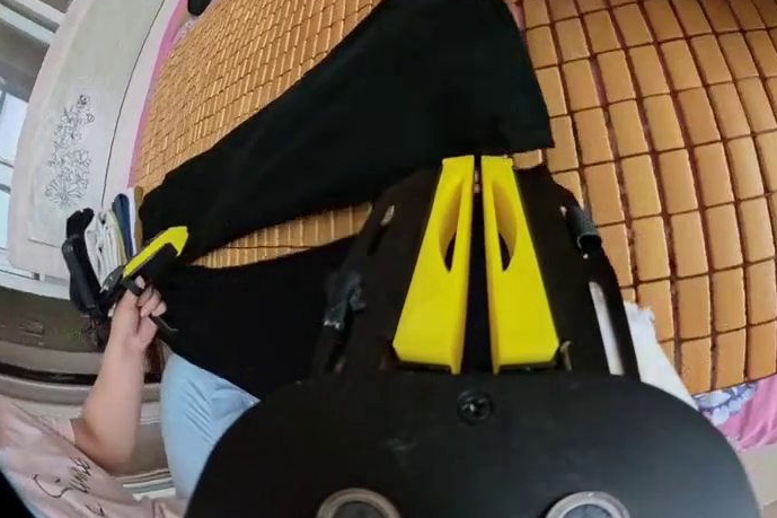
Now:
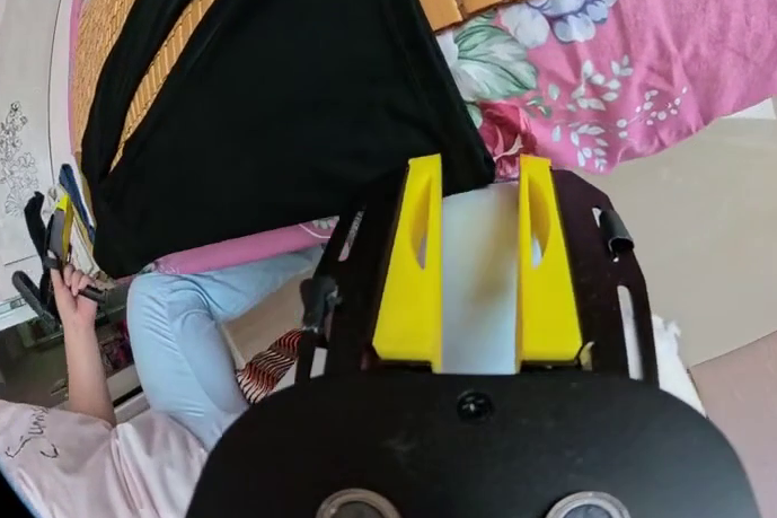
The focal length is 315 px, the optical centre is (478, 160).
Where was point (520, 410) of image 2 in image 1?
on the gripper
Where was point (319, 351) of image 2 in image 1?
on the gripper
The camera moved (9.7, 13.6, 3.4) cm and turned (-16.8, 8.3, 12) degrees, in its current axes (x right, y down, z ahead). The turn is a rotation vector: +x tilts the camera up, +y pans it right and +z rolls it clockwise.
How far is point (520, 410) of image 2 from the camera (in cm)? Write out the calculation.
Match in image 1: it moves with the camera, so can't triangulate
Estimated depth ≈ 4.3 cm
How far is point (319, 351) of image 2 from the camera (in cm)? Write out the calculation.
Match in image 1: it moves with the camera, so can't triangulate
Estimated depth ≈ 5.8 cm
